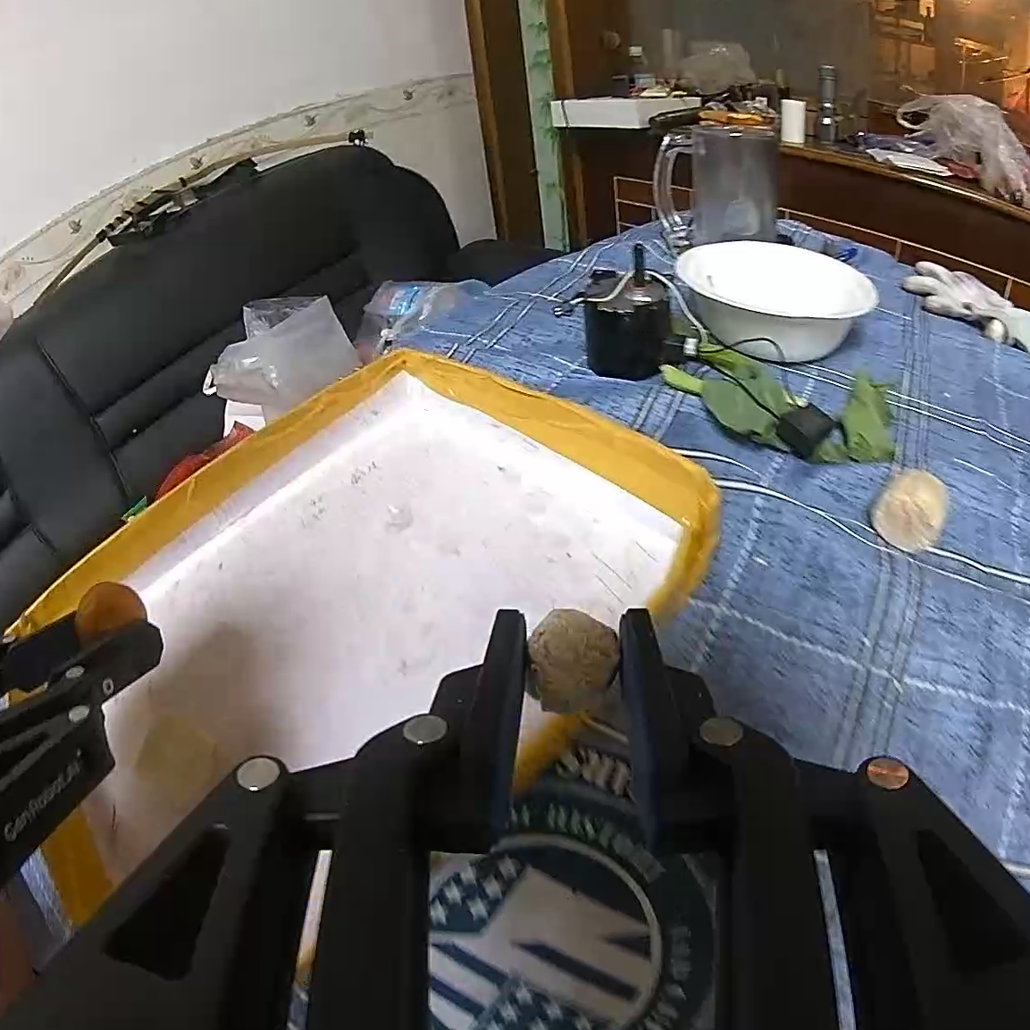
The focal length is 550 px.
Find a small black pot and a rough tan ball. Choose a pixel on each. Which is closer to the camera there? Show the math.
Small black pot: at (627, 333), depth ≈ 32.1 cm
Rough tan ball: at (573, 659), depth ≈ 10.8 cm
Comparison: 10.8 < 32.1
Closer: rough tan ball
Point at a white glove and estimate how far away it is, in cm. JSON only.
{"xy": [963, 297], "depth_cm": 39.3}
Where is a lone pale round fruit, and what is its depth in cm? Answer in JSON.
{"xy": [909, 509], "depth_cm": 21.5}
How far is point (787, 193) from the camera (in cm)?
71.9
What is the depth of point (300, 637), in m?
0.21
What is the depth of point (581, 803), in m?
0.16
